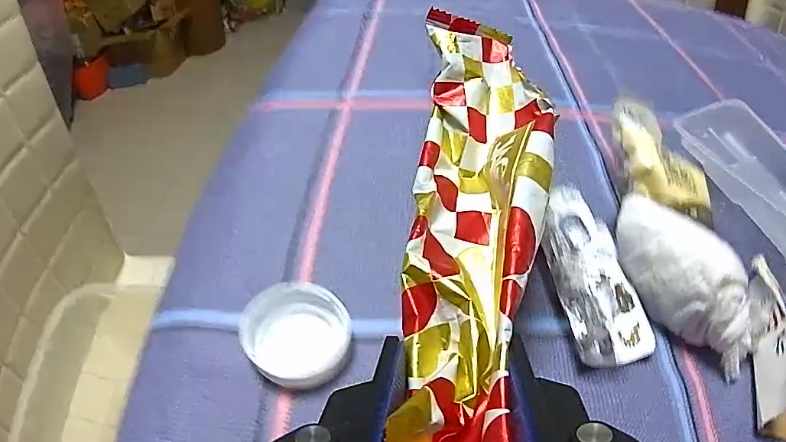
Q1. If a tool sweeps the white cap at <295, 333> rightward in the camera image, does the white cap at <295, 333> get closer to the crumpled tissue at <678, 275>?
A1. yes

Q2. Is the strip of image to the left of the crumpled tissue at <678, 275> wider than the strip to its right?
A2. yes

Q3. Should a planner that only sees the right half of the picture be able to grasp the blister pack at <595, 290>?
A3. yes

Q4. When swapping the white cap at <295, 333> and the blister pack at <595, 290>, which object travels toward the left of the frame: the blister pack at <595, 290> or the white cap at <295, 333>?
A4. the blister pack

